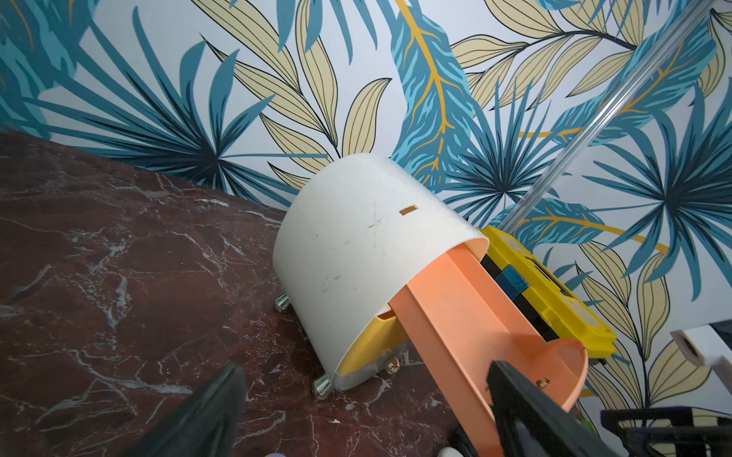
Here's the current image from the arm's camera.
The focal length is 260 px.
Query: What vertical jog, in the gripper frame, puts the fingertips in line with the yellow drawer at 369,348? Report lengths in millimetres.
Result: For the arm to point straight at the yellow drawer at 369,348, its up/down shift in the gripper's own frame is 119 mm down.
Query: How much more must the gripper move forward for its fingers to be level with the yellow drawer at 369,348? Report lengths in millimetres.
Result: Roughly 107 mm ahead of the tips.
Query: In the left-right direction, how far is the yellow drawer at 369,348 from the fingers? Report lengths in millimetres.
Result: 3 mm right to line up with the yellow drawer at 369,348.
